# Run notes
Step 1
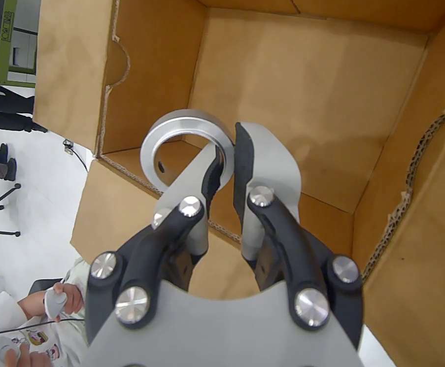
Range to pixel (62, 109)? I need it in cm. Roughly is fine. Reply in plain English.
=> About 29 cm.
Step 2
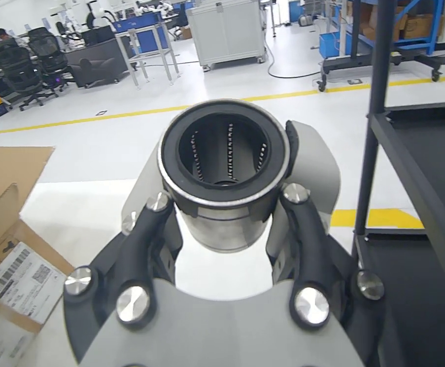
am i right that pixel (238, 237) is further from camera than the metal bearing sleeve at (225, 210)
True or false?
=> True.
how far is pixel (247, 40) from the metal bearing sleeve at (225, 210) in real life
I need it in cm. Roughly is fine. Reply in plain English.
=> Around 324 cm, point to point.
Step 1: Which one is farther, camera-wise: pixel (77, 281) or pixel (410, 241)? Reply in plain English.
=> It would be pixel (77, 281).
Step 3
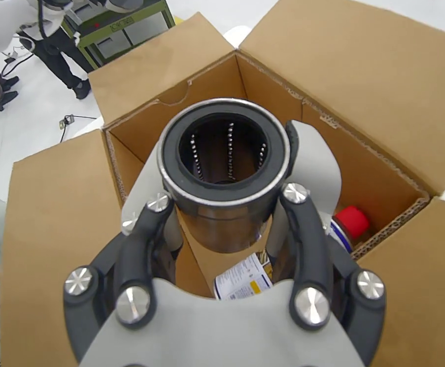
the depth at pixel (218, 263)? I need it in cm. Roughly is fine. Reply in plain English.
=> Looks like 34 cm.
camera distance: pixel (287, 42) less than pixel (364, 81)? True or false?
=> False.
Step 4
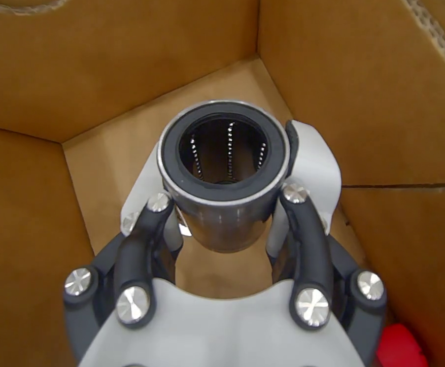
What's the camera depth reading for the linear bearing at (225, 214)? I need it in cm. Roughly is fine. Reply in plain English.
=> It's roughly 9 cm from the lens.
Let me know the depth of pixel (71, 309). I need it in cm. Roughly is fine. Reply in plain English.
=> 7 cm.
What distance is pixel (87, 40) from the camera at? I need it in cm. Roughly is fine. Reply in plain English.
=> Depth: 13 cm.
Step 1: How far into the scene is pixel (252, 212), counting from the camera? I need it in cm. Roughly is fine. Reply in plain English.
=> I'd say 9 cm.
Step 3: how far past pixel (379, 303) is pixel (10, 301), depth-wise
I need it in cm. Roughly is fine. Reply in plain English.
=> Pixel (10, 301) sits 15 cm further back.
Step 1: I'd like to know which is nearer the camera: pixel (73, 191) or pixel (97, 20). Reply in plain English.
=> Pixel (97, 20) is nearer the lens.
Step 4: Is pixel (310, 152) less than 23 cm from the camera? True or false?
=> True.
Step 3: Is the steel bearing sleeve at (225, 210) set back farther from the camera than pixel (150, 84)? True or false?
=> False.
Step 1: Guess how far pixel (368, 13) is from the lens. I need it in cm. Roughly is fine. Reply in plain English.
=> It's roughly 20 cm from the lens.
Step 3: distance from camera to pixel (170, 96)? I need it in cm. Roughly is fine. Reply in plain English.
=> Its depth is about 34 cm.
